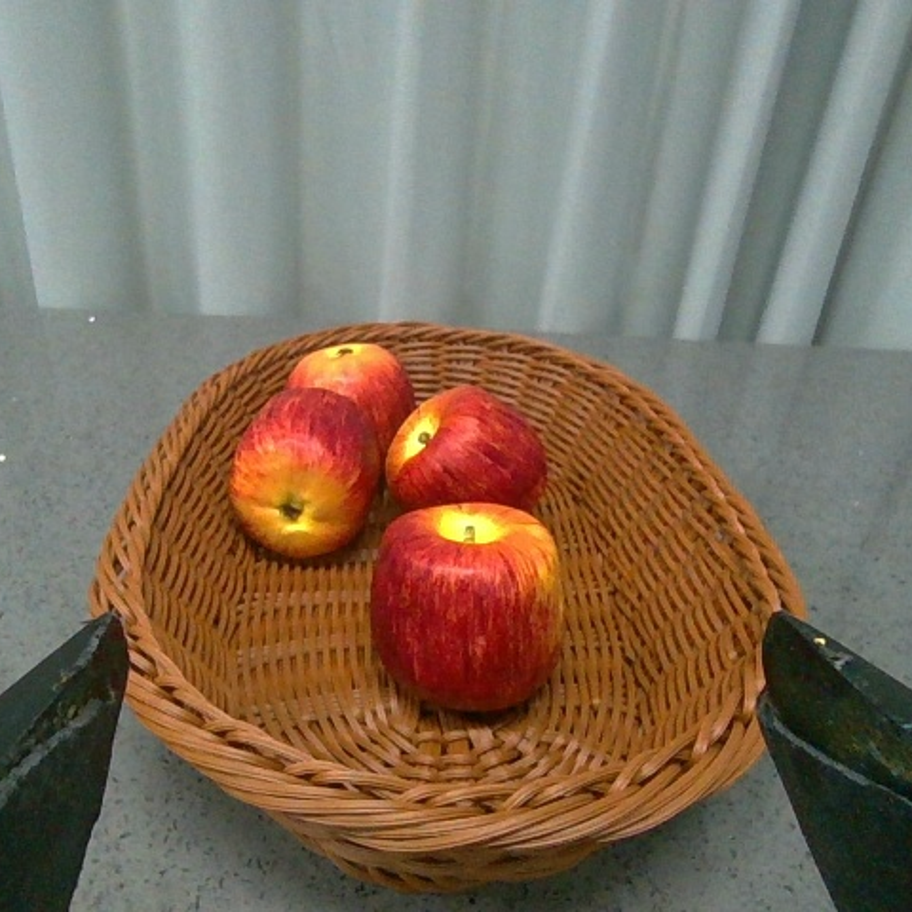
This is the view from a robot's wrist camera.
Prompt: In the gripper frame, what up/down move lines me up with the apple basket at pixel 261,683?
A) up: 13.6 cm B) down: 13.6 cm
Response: B) down: 13.6 cm

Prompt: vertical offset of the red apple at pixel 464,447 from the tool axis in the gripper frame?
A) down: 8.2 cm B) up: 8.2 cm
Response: A) down: 8.2 cm

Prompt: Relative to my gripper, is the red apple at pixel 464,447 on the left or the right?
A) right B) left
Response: A) right

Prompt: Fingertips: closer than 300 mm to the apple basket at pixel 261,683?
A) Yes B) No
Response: A) Yes

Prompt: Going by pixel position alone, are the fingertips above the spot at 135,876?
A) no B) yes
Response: B) yes

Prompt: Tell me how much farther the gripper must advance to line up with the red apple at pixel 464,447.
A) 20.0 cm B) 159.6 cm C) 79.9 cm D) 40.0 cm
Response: A) 20.0 cm

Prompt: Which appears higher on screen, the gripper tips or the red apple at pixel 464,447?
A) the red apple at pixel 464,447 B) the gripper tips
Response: A) the red apple at pixel 464,447

